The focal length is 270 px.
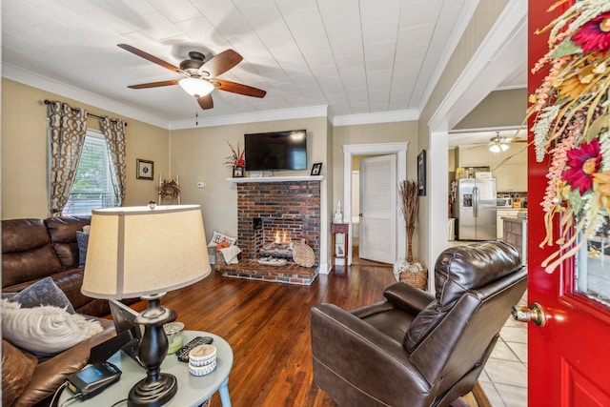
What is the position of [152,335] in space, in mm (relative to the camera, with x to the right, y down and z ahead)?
(-566, 491, 987)

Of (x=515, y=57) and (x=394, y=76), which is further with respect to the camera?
(x=394, y=76)

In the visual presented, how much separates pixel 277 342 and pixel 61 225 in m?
2.69

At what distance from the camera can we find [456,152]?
6988 millimetres

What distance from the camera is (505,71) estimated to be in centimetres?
176

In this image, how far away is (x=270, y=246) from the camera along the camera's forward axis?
4.44 meters

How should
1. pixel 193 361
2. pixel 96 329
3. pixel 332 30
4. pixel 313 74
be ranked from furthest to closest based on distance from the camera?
1. pixel 313 74
2. pixel 332 30
3. pixel 96 329
4. pixel 193 361

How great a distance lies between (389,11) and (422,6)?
0.24 meters

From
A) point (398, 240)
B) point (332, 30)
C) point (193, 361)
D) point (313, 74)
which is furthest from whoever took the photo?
point (398, 240)

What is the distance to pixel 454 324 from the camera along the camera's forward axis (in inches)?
41.4

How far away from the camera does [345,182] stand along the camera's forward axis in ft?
14.9

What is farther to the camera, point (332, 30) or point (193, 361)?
point (332, 30)

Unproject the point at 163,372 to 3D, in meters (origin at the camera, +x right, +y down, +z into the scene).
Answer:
(-0.60, 0.72, 1.14)

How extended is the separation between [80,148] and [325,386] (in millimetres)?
3910

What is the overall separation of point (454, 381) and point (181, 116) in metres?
4.95

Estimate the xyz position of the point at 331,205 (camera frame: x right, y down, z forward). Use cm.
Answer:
(44, 3, 445)

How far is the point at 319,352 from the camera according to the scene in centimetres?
154

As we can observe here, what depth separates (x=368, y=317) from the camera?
181 cm

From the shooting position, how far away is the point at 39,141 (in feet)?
10.1

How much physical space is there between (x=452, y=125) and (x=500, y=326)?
86.5 inches

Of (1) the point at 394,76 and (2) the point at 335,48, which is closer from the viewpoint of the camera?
(2) the point at 335,48

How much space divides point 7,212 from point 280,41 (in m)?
3.36

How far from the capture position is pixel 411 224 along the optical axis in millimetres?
4059
